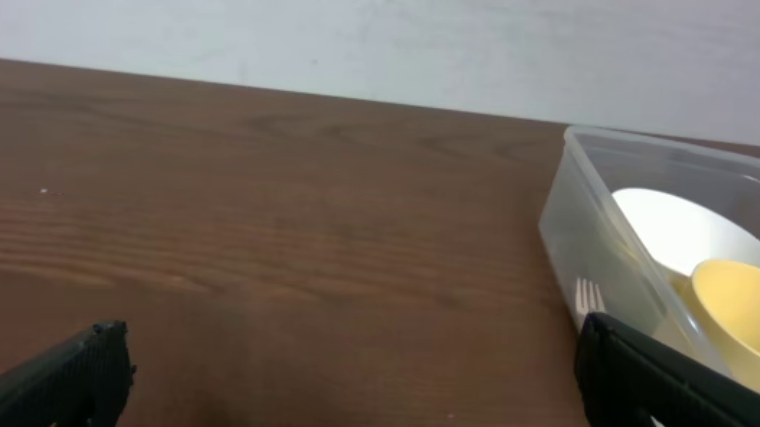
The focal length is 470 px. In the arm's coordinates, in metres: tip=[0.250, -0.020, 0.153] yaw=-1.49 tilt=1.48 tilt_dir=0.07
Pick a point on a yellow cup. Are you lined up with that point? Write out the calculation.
Yellow cup: pixel (741, 302)
Going straight down, the gripper lands: below the picture
Error right in the picture ≈ 0.246 m
Error up in the picture ≈ 0.127 m
Picture right, in the arm's axes = (cos(yaw), sin(yaw)) = (cos(-1.49), sin(-1.49)) = (0.081, -0.997)
Picture up, in the arm's axes = (-sin(yaw), cos(yaw)) = (0.997, 0.081)
Move = error right · picture right + error up · picture up = 0.246 · (0.081, -0.997) + 0.127 · (0.997, 0.081) = (0.147, -0.235) m
Target = tip + move = (0.250, -0.020) + (0.147, -0.235) = (0.397, -0.255) m
Length of the move = √(0.147² + (-0.235)²) = 0.277 m
Lined up (within 0.02 m)? 0.277 ≥ 0.02, so no
